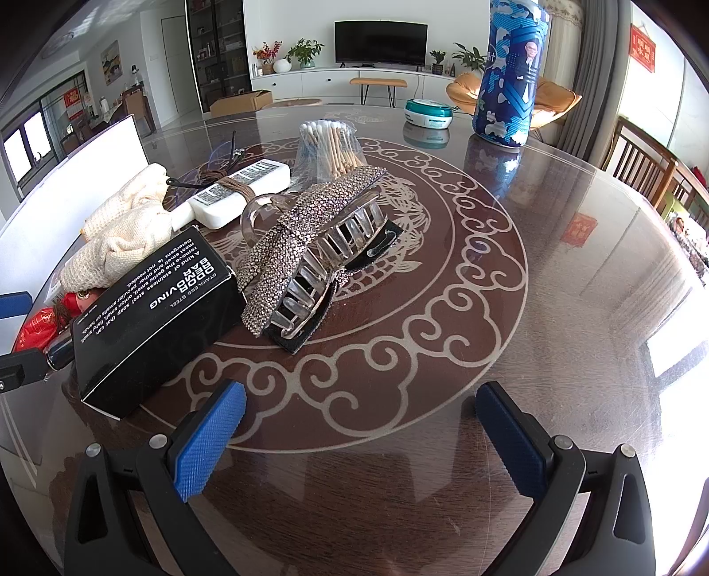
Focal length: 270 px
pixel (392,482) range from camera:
0.091m
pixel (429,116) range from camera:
0.305m
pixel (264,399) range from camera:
0.112m
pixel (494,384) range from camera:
0.100m
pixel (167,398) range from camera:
0.108m
